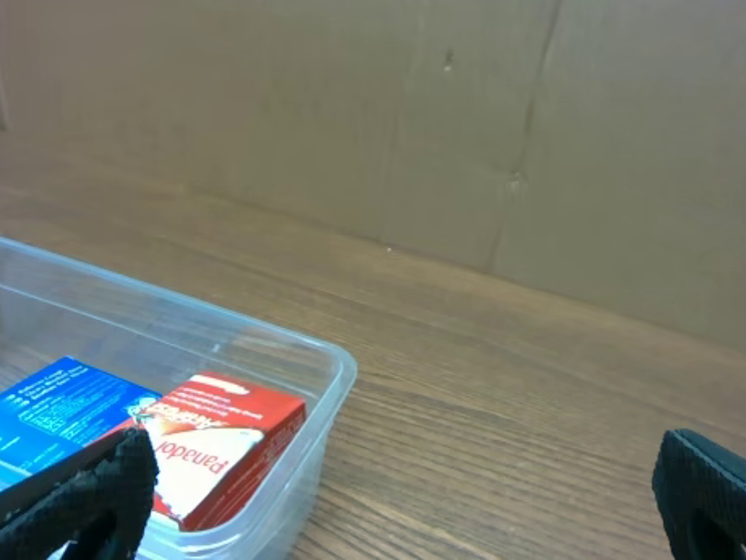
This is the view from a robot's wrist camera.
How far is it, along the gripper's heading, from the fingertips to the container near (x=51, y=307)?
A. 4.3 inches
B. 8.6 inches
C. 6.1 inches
B
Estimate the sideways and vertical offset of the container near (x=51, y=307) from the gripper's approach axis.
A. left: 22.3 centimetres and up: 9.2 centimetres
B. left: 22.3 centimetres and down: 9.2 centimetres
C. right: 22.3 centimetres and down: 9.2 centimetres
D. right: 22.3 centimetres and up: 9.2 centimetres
B
